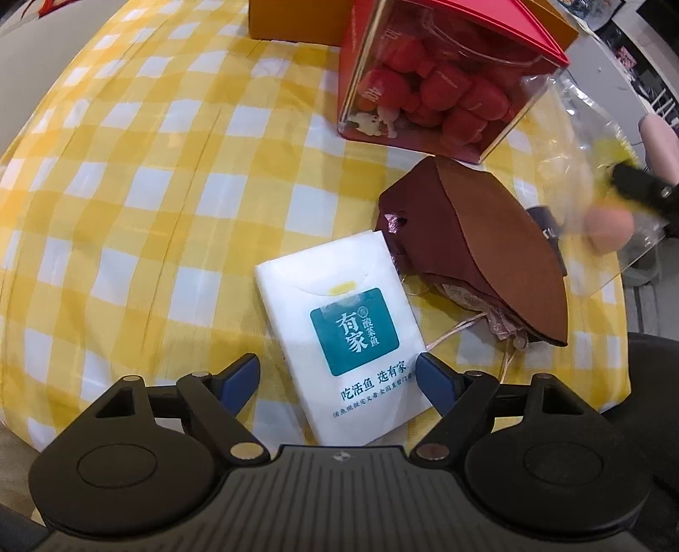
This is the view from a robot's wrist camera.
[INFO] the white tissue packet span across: 63 millimetres
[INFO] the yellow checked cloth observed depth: 176 millimetres
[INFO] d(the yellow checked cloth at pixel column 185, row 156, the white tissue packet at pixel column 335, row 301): 138 millimetres
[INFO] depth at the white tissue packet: 142 millimetres
